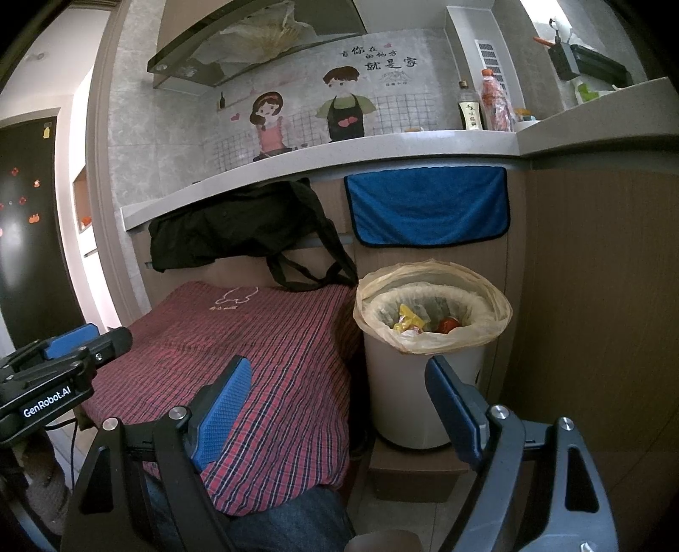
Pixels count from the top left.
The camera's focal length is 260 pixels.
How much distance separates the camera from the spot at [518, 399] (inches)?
19.9in
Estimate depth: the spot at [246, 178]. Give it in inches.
23.2in
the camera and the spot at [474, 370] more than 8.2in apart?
yes
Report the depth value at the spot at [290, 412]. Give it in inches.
12.3in
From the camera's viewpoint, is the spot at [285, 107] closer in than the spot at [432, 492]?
no
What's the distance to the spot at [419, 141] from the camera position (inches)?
18.0in
